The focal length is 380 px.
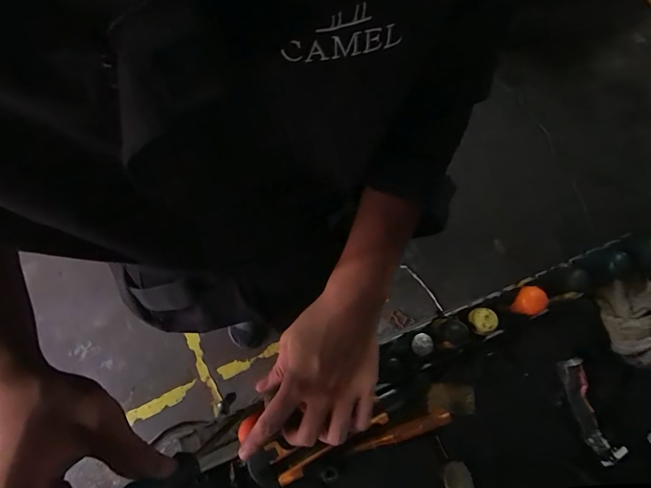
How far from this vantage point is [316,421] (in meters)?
0.33

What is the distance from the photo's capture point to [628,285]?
0.41m

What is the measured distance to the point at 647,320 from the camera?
403 millimetres

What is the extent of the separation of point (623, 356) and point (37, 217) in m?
0.53

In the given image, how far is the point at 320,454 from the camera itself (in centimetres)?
36.7

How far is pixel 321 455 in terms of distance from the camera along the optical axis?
373 millimetres

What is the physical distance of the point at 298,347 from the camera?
0.33 m

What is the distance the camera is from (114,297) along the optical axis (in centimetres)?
136.3

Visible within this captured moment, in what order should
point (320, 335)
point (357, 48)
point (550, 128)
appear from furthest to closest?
point (550, 128) > point (320, 335) > point (357, 48)

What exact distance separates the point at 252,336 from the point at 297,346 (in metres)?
1.02

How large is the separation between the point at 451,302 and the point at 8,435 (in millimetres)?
1324

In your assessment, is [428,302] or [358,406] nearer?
[358,406]

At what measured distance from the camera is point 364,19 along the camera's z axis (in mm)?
166

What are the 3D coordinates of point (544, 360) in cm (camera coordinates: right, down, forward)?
(23.5, 12.5, 40.6)

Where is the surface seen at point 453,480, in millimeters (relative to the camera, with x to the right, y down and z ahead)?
(127, 234, 375)

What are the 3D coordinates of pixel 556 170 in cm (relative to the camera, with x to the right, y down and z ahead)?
(97.6, -31.2, 160.1)

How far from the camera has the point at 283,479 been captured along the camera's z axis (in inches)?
14.08

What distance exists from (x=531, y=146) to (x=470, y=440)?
1.51 meters

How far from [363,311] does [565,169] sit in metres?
1.59

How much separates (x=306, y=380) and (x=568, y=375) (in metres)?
0.28

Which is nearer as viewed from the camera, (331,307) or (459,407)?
(331,307)

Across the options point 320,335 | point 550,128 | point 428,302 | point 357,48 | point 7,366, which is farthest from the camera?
point 550,128

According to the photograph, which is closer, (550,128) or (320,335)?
(320,335)
